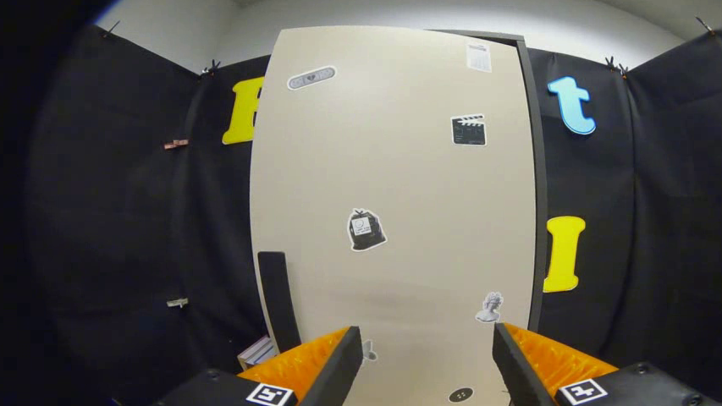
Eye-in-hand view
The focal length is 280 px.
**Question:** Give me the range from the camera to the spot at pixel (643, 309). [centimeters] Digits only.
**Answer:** 52

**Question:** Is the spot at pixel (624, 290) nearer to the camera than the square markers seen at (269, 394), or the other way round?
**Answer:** square markers seen at (269, 394)

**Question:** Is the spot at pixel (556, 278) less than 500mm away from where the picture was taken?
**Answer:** no

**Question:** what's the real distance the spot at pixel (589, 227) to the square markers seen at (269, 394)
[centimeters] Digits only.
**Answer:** 99

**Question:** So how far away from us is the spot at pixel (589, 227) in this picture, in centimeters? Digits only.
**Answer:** 68

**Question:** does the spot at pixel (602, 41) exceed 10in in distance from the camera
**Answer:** yes

